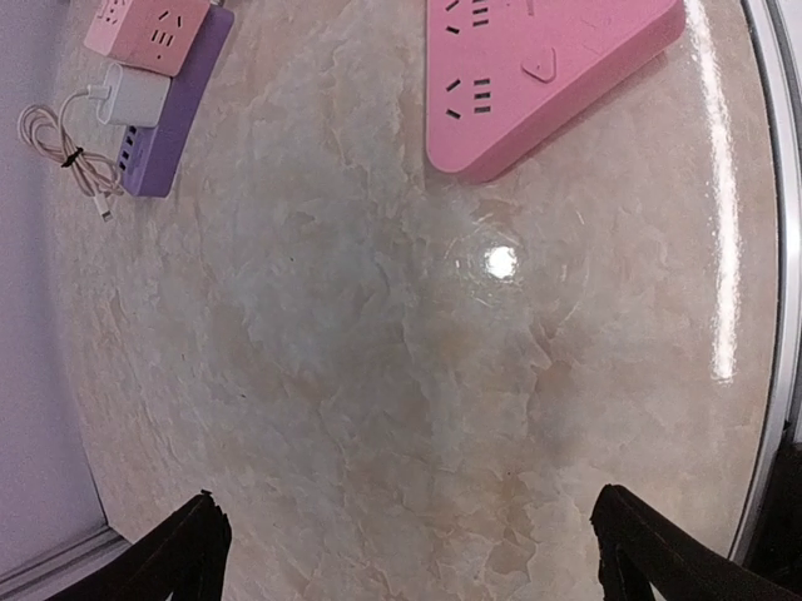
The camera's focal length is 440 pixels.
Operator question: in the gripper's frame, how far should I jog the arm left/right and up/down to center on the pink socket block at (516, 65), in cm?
right: 4.6 cm, then up: 10.3 cm
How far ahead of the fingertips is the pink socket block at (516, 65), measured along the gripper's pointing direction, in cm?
12.3 cm
